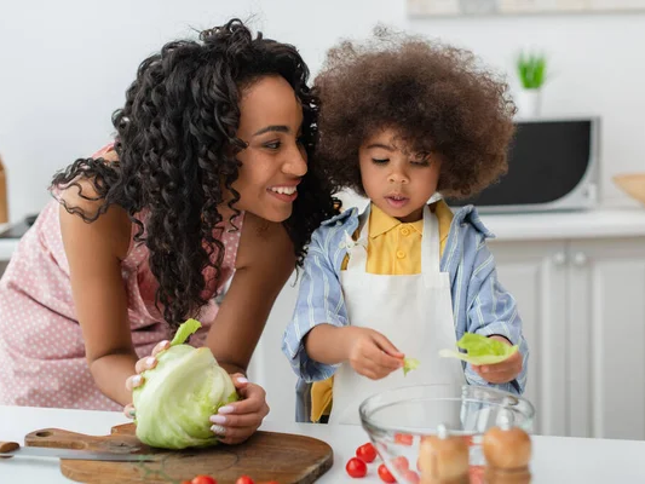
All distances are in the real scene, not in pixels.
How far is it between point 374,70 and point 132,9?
1.70 m

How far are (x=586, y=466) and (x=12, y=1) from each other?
8.04 feet

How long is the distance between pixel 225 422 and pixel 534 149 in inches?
68.5

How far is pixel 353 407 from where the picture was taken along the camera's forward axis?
4.75 feet

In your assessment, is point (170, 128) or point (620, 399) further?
point (620, 399)

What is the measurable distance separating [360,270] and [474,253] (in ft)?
0.57

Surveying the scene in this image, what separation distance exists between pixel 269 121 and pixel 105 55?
5.66ft

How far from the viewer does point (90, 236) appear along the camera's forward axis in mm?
1568

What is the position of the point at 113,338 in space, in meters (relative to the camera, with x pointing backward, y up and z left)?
(-1.58, -0.15, 0.34)

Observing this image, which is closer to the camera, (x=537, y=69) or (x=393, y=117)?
(x=393, y=117)

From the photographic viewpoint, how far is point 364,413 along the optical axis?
1.04 metres

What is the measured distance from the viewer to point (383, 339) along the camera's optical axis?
125 cm

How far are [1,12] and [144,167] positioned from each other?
179 centimetres

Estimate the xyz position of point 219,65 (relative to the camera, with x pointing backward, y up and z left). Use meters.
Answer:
(-1.44, 0.26, 0.15)

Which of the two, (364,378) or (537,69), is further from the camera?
(537,69)

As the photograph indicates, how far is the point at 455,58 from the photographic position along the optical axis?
1541 mm

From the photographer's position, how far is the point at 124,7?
300 cm

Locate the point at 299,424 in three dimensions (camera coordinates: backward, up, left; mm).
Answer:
(-1332, -247, 31)

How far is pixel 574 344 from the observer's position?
2.71 m

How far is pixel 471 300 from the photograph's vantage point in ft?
4.79

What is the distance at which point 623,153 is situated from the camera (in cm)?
307
